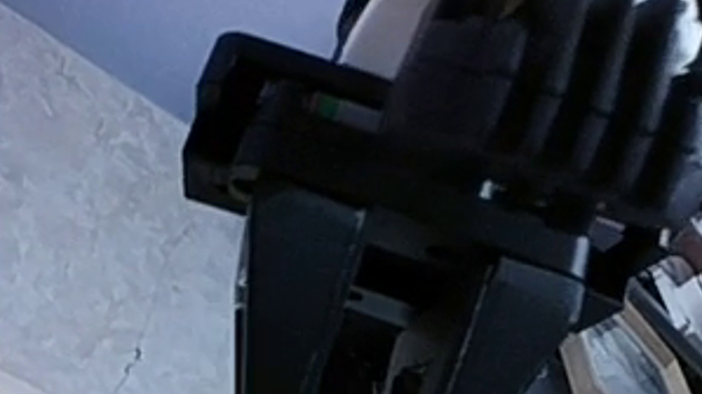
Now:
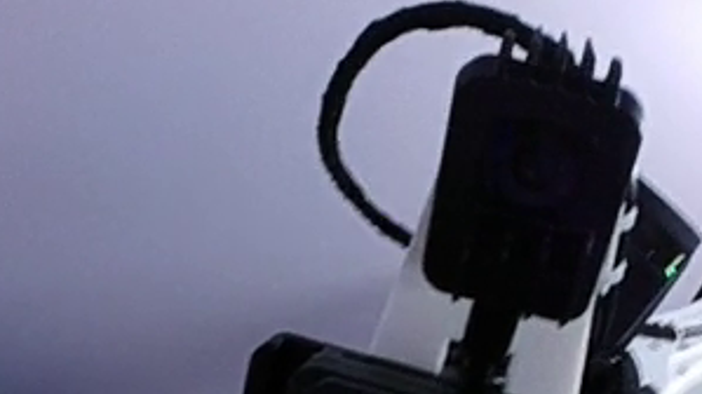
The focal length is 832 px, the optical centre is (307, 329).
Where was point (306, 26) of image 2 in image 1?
out of view
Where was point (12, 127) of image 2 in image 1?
out of view
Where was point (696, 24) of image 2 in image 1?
out of view
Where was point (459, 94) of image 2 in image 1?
moved
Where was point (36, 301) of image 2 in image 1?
out of view
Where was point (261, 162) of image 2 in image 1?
out of view
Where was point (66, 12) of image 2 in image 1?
out of view
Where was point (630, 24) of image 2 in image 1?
out of view
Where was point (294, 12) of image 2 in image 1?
out of view
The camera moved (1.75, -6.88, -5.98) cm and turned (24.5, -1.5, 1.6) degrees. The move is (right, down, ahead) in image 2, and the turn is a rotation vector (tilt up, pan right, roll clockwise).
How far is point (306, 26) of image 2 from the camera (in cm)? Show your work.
Same point in image 1: out of view, so can't triangulate
Depth by eye ≈ 63.0 cm
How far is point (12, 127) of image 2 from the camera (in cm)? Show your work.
Same point in image 1: out of view, so can't triangulate
Depth by eye ≈ 65.8 cm
